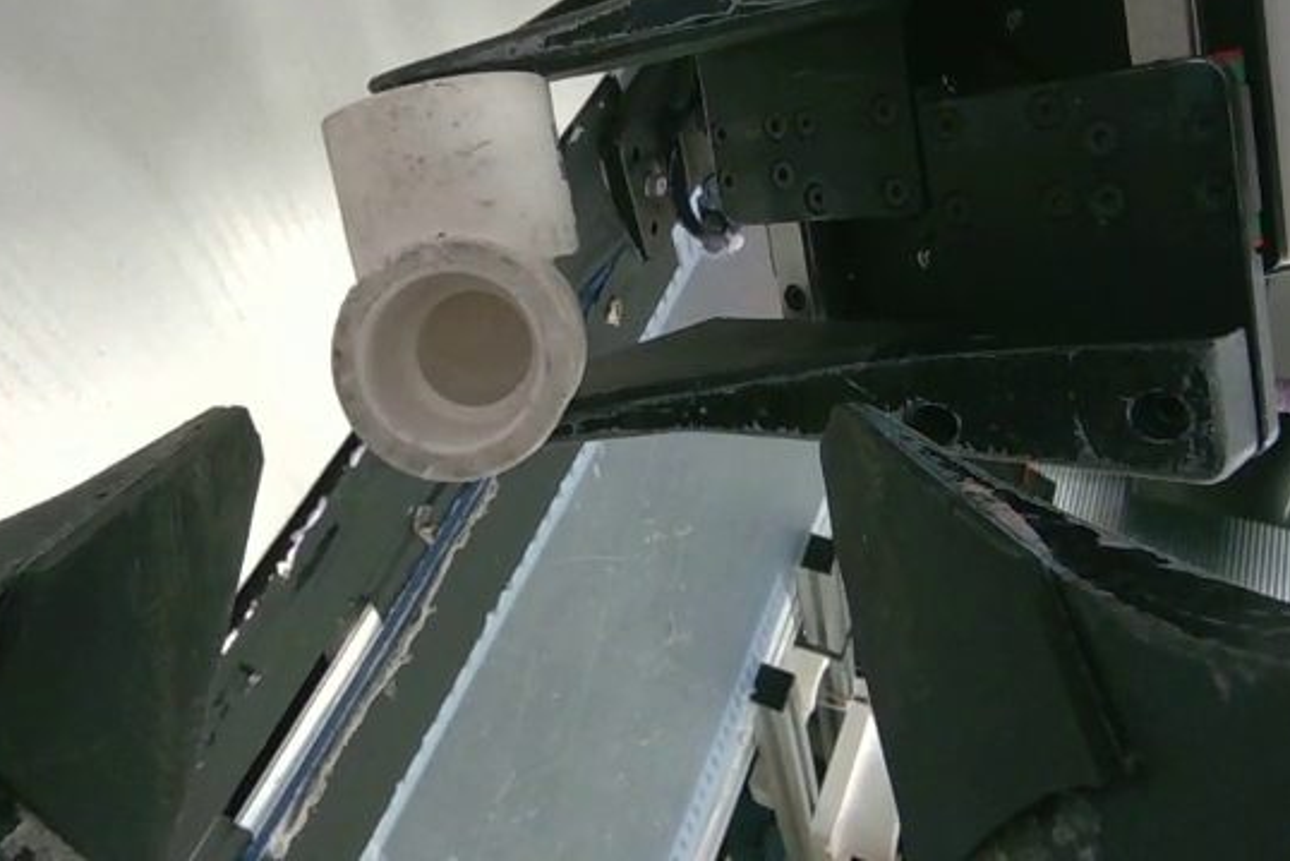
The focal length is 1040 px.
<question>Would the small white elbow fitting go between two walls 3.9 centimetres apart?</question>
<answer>Yes.</answer>
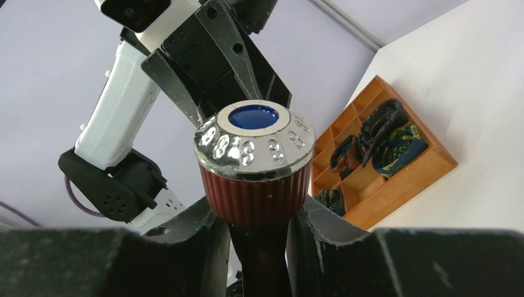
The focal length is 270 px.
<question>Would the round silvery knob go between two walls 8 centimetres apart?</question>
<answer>Yes.</answer>
